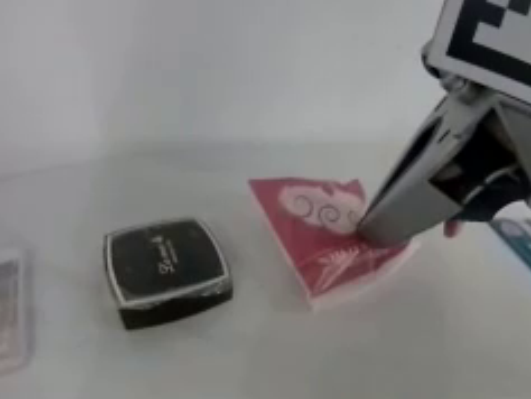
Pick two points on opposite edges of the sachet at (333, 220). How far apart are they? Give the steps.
True size ≈ 8.8 cm
Edges: (313, 179), (366, 285)
Size in pixels = √((366 − 313)² + (285 − 179)²) = 119 px
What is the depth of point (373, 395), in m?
0.166
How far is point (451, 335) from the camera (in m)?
0.209
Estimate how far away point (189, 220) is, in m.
0.215
